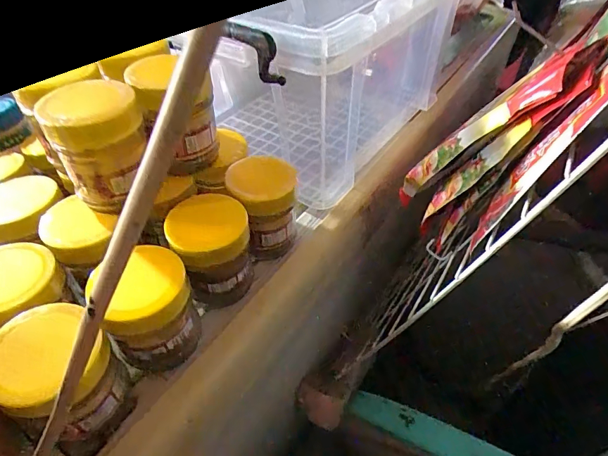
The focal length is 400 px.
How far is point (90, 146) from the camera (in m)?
0.28
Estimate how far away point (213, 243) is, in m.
0.32
